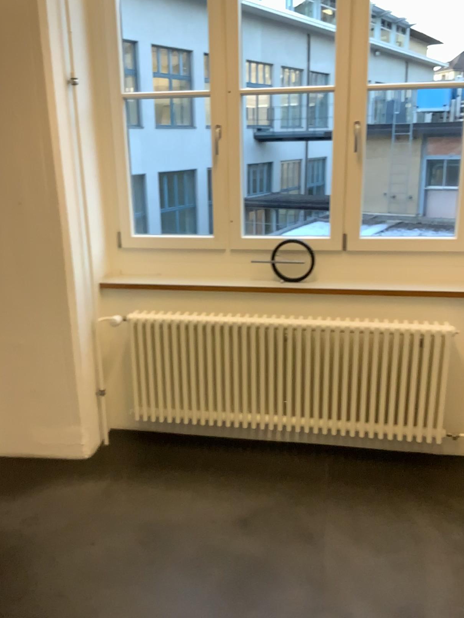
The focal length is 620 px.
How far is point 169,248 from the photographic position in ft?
11.2

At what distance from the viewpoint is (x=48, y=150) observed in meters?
2.83

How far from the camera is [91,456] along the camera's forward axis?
10.7 ft

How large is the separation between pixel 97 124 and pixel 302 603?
7.98 feet

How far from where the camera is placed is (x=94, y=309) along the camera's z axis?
11.1 feet

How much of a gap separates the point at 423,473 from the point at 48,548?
5.85 feet

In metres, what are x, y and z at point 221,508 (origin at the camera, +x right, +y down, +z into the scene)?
(-0.05, 0.90, 2.79)

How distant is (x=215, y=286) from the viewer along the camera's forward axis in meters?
3.25

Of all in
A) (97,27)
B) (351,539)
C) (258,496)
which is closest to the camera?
(351,539)

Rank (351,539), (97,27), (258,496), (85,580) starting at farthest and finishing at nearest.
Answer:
(97,27)
(258,496)
(351,539)
(85,580)

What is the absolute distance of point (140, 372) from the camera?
3281mm

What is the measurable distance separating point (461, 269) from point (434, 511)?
3.94 ft

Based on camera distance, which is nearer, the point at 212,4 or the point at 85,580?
the point at 85,580

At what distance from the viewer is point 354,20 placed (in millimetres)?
2960

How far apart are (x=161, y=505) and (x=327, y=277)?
1401 mm

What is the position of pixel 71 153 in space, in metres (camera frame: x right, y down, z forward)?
(-0.77, -0.75, 2.98)

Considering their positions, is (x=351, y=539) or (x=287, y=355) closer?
(x=351, y=539)

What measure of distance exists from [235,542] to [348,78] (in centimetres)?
219

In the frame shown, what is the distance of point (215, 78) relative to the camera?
3.05m

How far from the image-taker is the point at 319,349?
3.08 metres

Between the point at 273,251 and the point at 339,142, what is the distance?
64cm

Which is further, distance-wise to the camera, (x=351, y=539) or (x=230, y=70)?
(x=230, y=70)

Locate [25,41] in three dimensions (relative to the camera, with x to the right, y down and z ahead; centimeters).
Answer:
(-90, -117, 270)
